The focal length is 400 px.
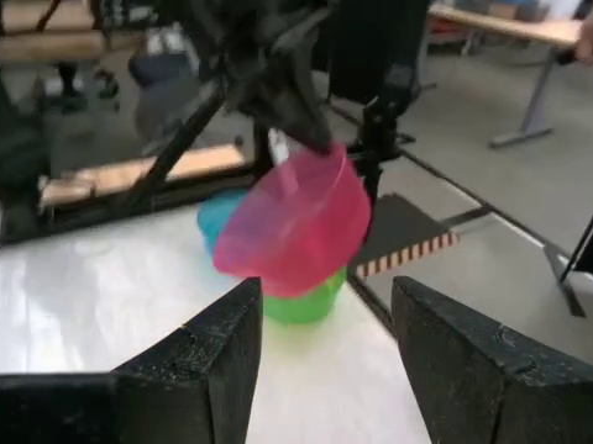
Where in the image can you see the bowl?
(294, 222)

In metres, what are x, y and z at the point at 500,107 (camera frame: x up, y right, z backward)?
(1.125, 2.014, -3.959)

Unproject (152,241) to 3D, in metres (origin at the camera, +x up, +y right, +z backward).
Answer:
(-0.029, -0.212, -0.585)

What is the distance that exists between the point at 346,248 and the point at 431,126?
3.613 m

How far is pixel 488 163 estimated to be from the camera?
300.8 centimetres

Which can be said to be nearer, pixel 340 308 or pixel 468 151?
pixel 340 308

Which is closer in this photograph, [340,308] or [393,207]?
[340,308]

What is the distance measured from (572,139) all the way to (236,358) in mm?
4083

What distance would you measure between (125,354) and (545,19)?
4.038m

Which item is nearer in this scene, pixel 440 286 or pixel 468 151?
pixel 440 286

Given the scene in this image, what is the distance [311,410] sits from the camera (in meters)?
0.379

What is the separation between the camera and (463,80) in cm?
454.9

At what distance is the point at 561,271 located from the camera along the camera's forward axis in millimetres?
2012

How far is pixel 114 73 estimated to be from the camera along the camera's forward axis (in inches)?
120.41

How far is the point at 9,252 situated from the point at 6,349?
186mm

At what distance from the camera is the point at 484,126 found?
3586 mm

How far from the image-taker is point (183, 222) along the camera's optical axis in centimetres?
62.4

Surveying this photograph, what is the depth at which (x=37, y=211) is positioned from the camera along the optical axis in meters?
0.561
